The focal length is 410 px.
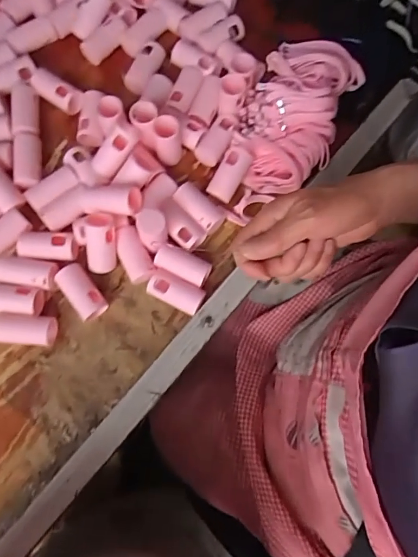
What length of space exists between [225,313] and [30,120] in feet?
1.12

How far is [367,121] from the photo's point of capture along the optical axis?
1.671ft

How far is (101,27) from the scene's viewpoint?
53.1 centimetres

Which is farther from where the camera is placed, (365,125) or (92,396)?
(365,125)

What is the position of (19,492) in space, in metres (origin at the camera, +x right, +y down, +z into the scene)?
(-0.195, 0.220, 0.420)

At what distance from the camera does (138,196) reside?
0.46 meters

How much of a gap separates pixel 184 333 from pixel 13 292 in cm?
19.1

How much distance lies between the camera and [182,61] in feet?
1.77

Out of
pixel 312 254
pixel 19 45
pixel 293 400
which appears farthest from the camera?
pixel 19 45

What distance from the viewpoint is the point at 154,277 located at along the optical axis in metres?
0.45

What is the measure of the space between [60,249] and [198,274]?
0.521 feet

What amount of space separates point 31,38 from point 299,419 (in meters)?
0.58

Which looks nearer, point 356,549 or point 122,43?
point 356,549

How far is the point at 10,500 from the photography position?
418 millimetres

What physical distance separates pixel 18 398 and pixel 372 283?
0.41 m

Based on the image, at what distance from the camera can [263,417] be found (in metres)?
0.46

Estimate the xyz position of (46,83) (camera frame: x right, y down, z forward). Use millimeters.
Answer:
(-206, -247, 518)

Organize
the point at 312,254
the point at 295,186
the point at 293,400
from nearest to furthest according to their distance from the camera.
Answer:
the point at 312,254
the point at 293,400
the point at 295,186

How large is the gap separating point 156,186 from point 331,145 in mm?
226

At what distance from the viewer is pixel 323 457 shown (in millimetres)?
357

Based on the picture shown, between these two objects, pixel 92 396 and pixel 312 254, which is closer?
pixel 312 254

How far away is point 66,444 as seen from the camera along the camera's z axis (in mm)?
429

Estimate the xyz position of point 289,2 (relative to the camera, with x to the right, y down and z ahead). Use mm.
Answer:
(110, -381, 564)
